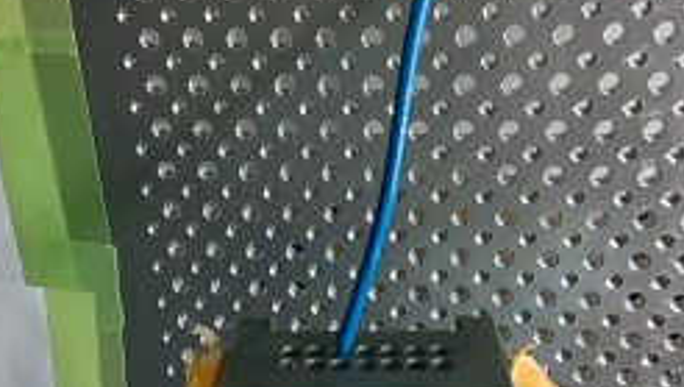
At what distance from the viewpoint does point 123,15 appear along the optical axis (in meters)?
0.382

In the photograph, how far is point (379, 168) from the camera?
0.385 metres

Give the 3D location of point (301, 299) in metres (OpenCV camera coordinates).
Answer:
(-0.020, 0.052, 0.412)

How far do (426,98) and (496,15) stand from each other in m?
0.045

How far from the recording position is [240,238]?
1.336 ft

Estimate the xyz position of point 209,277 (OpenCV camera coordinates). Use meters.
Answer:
(-0.066, 0.042, 0.416)

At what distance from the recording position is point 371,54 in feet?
1.212

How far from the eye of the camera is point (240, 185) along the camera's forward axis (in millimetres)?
398

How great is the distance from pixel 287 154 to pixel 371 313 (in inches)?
3.48

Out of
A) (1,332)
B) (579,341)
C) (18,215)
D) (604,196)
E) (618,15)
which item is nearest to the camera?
(618,15)

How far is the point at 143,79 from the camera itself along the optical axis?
390 mm

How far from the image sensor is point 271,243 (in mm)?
405

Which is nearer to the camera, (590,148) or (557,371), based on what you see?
(590,148)

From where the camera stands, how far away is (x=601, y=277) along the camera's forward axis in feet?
1.261

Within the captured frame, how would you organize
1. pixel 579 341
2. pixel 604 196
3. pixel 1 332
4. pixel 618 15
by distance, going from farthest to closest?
pixel 1 332
pixel 579 341
pixel 604 196
pixel 618 15

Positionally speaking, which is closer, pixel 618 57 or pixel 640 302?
pixel 618 57

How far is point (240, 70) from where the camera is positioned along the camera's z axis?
1.250 ft

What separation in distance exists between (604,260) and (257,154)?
0.549 ft

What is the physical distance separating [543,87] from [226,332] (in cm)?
19.6

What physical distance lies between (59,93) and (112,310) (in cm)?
11.2

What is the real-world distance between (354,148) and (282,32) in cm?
6.0

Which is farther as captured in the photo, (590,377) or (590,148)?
(590,377)

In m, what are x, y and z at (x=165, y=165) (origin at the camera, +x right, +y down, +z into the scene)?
(-0.084, -0.013, 0.401)
